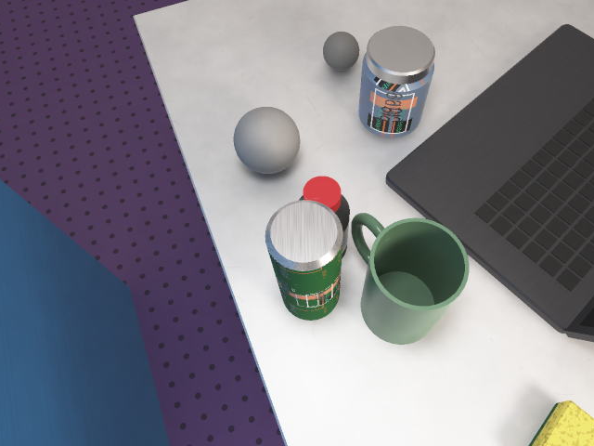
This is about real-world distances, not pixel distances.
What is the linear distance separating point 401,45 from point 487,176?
15.6cm

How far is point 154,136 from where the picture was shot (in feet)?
4.895

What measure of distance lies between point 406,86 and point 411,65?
0.066 ft

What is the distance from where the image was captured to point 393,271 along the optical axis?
430 mm

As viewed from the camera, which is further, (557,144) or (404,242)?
(557,144)

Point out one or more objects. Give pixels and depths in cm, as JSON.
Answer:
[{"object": "laptop", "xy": [587, 197], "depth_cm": 44.2}, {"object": "jar", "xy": [395, 81], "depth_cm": 42.5}, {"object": "ball", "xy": [266, 139], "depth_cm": 43.8}, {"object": "can", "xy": [306, 257], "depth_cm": 30.2}]

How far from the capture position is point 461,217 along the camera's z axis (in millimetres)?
442

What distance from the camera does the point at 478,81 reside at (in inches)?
20.99

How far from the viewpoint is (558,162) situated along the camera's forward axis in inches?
18.19

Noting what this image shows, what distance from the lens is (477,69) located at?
542 millimetres

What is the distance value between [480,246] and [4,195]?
731 mm

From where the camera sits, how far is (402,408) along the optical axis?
38.0 cm

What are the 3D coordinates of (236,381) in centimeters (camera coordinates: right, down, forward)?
(-14.6, 38.6, 113.9)

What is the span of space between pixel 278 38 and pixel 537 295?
16.56 inches

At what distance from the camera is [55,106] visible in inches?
61.82

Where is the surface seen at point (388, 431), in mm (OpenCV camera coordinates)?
(75, 171, 373)
